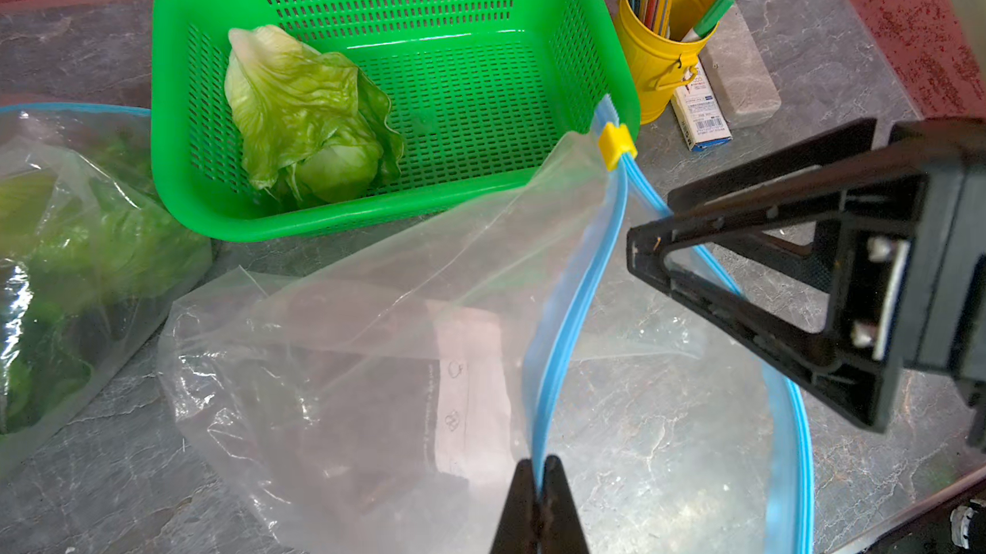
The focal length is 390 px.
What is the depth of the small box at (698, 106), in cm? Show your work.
Real size ~ 5.4 cm
Edge pixels: (676, 117), (716, 99)
Size in the image = sqrt((716 - 676)**2 + (117 - 99)**2) = 44 px
Distance = focal length * real size / size in the image = 390 * 5.4 / 44 = 47.9 cm
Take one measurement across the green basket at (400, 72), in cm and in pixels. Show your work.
Real size ~ 37.1 cm
Edge pixels: (152, 98), (622, 50)
Size in the image = sqrt((622 - 152)**2 + (98 - 50)**2) = 472 px
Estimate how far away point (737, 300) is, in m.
0.12
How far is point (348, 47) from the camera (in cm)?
42.4
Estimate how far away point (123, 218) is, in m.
0.25
